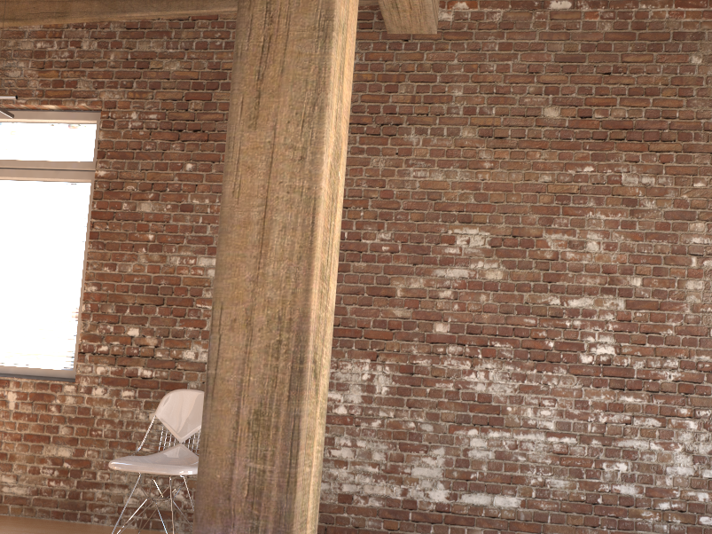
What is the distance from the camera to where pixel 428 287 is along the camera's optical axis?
472cm

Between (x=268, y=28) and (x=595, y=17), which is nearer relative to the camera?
(x=268, y=28)

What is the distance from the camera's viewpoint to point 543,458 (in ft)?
14.6

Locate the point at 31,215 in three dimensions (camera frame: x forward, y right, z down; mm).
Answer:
(5377, -2173, -333)

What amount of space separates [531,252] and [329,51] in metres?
2.71

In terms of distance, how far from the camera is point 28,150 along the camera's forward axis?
5454 mm

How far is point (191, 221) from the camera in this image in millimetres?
5058

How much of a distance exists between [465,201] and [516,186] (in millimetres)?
317

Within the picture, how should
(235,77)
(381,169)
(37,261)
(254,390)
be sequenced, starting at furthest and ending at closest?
(37,261), (381,169), (235,77), (254,390)

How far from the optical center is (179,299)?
4994mm

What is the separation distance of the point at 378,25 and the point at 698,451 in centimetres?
320

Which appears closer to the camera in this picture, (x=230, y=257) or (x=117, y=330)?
(x=230, y=257)

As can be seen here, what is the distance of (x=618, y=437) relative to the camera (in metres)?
4.39

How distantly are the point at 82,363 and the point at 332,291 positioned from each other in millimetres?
3227

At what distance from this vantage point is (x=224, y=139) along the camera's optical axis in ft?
16.7

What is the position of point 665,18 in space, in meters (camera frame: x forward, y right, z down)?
(4.72, 1.82, -1.46)

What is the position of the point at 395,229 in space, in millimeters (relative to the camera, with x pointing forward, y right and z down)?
(4813, 244, -226)

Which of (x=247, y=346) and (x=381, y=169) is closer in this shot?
(x=247, y=346)

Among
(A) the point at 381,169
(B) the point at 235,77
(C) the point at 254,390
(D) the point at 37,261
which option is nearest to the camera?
(C) the point at 254,390

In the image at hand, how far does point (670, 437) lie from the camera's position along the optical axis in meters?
4.33

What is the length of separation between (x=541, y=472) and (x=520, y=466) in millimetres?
126

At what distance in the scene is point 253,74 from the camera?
7.39 ft

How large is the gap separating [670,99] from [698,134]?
26 cm
